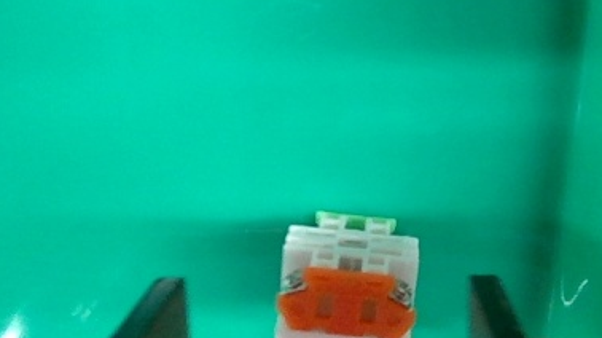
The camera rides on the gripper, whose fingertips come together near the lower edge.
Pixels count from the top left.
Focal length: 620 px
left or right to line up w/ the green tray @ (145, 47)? Left
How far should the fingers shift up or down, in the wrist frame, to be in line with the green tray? Up by 0.075 metres
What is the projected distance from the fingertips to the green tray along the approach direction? About 0.013 metres
